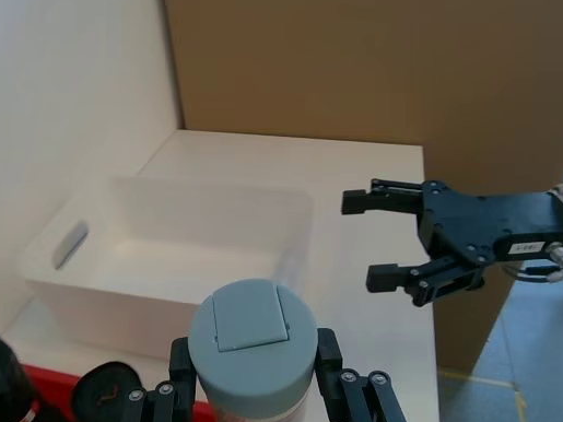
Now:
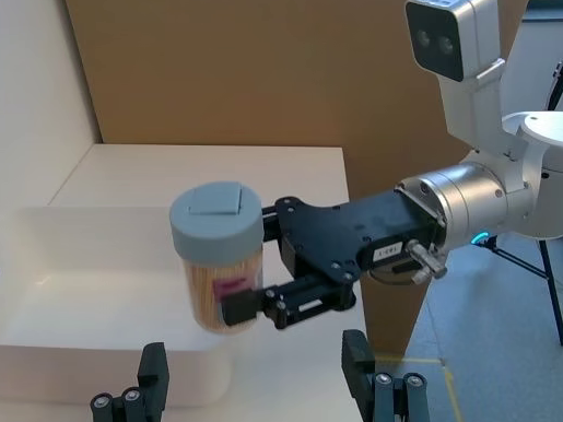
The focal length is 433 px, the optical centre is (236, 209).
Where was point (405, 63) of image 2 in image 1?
[498, 62]
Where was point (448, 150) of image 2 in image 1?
[540, 156]
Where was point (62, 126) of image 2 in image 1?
[151, 109]
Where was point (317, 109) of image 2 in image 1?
[399, 106]
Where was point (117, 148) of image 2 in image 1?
[198, 134]
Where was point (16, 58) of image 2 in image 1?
[118, 42]
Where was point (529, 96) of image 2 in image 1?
out of view
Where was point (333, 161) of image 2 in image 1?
[413, 158]
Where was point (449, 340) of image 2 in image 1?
[524, 365]
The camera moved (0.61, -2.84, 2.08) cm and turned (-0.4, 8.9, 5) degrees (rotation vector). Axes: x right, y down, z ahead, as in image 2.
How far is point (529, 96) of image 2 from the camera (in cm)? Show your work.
Same point in image 1: out of view, so can't triangulate
Depth by eye ≈ 185.3 cm
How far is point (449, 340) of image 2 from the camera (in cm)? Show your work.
Same point in image 1: (524, 365)
Lens distortion: small
Without the rotation = (524, 365) rotated by (0.4, -8.9, -5) degrees = (446, 328)
Shift in y = 328 - 340 = -12 px
Pixels from centre = 328 - 209 = 119 px
Depth = (focal length × move down - pixels from centre × move ahead) / shift = (433 × (-2.84) - 119 × 2.08) / (-12) = (-1229.72 - 247.52) / (-12) = -1477.24 / (-12) = 123.1 cm
